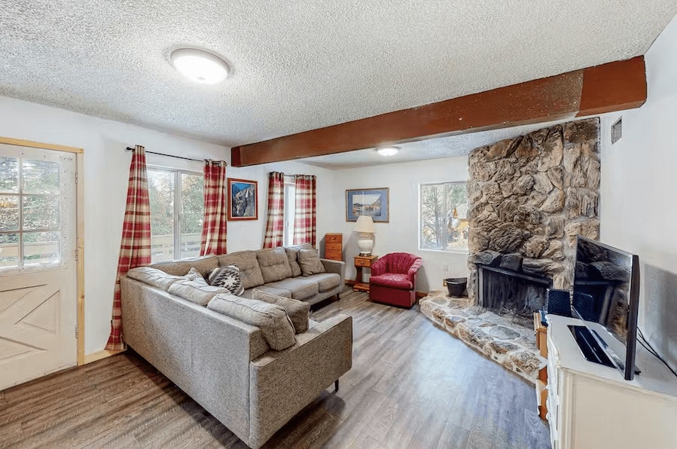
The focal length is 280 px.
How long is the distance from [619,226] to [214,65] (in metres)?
3.05

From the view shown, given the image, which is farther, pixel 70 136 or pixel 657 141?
pixel 70 136

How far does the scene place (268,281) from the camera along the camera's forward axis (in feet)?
13.0

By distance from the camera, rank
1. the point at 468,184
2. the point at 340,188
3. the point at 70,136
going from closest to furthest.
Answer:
1. the point at 70,136
2. the point at 468,184
3. the point at 340,188

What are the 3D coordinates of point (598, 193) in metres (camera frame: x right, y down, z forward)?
(2.48, -0.29, 2.68)

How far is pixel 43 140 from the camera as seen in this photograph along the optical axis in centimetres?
246

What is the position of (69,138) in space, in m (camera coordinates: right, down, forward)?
(-2.50, -0.80, 2.61)

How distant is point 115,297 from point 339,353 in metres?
2.40

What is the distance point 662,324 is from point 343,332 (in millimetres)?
1842

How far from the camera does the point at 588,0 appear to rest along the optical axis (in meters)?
1.20

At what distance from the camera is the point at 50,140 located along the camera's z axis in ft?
8.21

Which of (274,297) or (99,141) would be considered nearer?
(274,297)

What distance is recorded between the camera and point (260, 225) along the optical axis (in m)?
4.46

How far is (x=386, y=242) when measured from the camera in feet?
17.4

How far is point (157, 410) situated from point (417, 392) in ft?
6.48

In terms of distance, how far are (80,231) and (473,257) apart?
14.9 ft

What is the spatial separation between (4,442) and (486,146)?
5.16 metres

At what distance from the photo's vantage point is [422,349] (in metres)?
2.99

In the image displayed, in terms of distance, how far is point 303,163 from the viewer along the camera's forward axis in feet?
17.0

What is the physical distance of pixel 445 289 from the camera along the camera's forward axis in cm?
462

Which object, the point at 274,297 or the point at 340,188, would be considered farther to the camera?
the point at 340,188

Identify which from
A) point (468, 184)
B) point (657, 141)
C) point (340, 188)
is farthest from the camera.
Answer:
point (340, 188)

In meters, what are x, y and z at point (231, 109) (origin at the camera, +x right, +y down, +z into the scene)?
(-0.95, -1.02, 2.49)
